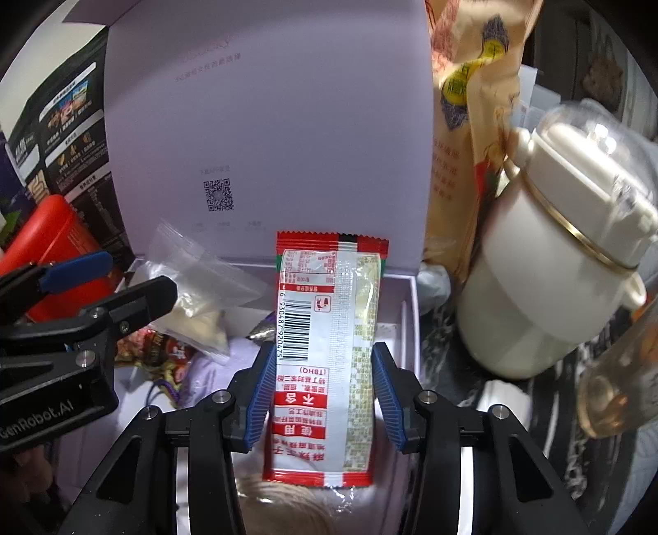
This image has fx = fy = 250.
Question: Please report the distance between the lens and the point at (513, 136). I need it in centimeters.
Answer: 7.6

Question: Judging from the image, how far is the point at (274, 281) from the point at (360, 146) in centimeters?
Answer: 9.5

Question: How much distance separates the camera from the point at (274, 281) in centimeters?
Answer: 15.7

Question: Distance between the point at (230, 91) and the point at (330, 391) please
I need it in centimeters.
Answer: 15.2

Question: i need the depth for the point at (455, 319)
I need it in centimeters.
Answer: 16.2

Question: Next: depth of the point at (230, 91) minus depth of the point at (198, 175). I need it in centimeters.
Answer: -2.9

